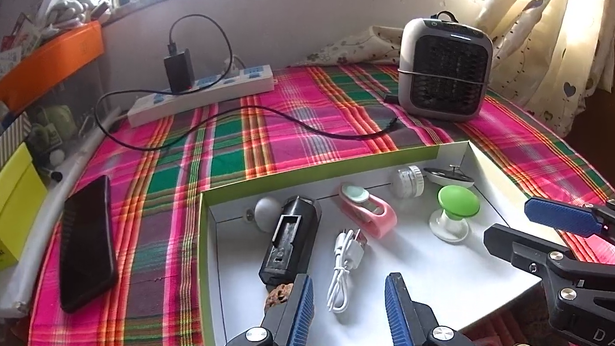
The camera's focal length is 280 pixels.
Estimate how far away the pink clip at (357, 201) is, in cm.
20.1
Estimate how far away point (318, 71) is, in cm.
46.2
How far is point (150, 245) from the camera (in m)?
0.19
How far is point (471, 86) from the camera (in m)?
0.29
